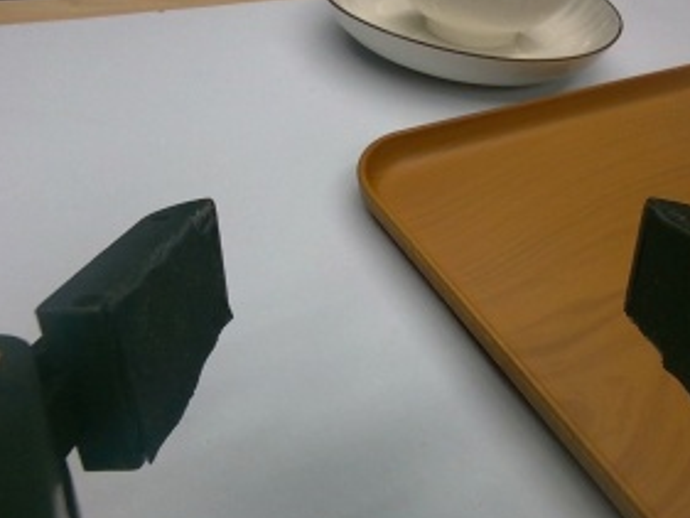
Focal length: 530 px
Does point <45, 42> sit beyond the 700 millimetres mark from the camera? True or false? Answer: False.
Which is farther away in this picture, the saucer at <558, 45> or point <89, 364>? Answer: The saucer at <558, 45>, it's more distant.
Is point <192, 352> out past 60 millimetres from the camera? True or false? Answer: True.
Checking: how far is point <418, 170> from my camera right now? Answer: 230 millimetres from the camera.
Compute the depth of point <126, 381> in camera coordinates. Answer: Its depth is about 73 millimetres.
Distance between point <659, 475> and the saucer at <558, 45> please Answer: approx 275 millimetres
